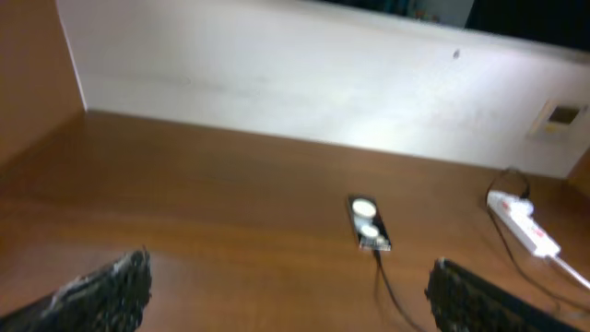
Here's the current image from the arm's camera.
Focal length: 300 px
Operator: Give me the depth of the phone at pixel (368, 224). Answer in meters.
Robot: 0.654m.
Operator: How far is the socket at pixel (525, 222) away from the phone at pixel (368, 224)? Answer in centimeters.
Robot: 41.2cm.
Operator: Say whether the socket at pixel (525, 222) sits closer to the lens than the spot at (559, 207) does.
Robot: Yes.
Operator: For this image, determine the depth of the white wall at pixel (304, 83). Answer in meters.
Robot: 0.860m.
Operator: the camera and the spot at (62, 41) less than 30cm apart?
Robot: No.
